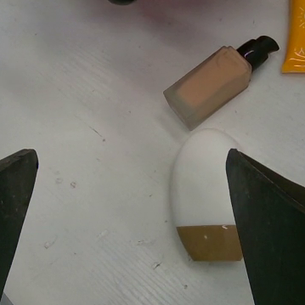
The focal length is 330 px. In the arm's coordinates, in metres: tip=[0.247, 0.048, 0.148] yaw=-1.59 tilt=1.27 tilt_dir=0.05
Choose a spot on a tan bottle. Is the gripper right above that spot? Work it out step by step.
Tan bottle: at (212, 88)
Spot straight below the gripper: (170, 198)
Gap right in the picture ≈ 0.037 m
Gap up in the picture ≈ 0.083 m
Picture right, in the arm's axes = (cos(yaw), sin(yaw)) = (cos(-1.59), sin(-1.59)) = (-0.019, -1.000)
Picture up, in the arm's axes = (-sin(yaw), cos(yaw)) = (1.000, -0.019)
Move = gap right · picture right + gap up · picture up = 0.037 · (-0.019, -1.000) + 0.083 · (1.000, -0.019) = (0.082, -0.039) m
Goal = tip + move = (0.247, 0.048) + (0.082, -0.039) = (0.329, 0.009) m
Distance to move = √(0.082² + (-0.039)²) = 0.091 m
Lined up (within 0.02 m)? 0.091 ≥ 0.02, so no
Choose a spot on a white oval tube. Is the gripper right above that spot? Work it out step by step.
White oval tube: at (208, 199)
Spot straight below the gripper: (170, 198)
Gap right in the picture ≈ 0.028 m
Gap up in the picture ≈ -0.002 m
Picture right, in the arm's axes = (cos(yaw), sin(yaw)) = (cos(-1.59), sin(-1.59)) = (-0.019, -1.000)
Picture up, in the arm's axes = (-sin(yaw), cos(yaw)) = (1.000, -0.019)
Move = gap right · picture right + gap up · picture up = 0.028 · (-0.019, -1.000) + (-0.002) · (1.000, -0.019) = (-0.003, -0.028) m
Goal = tip + move = (0.247, 0.048) + (-0.003, -0.028) = (0.244, 0.020) m
Distance to move = √((-0.003)² + (-0.028)²) = 0.028 m
Lined up (within 0.02 m)? 0.028 ≥ 0.02, so no
